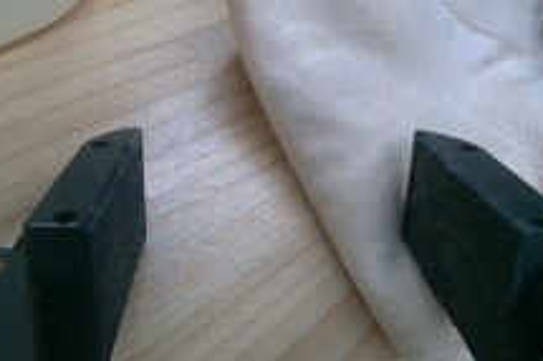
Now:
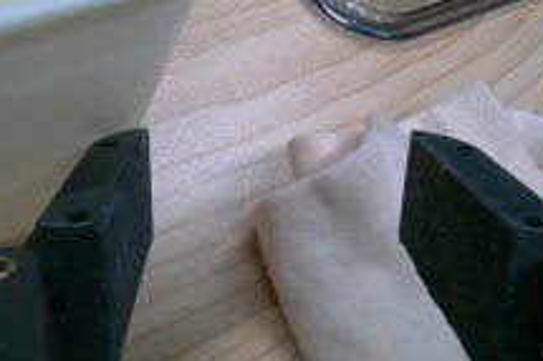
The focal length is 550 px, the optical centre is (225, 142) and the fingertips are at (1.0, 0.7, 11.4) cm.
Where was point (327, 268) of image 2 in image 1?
[305, 50]
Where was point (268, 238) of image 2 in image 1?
[240, 24]
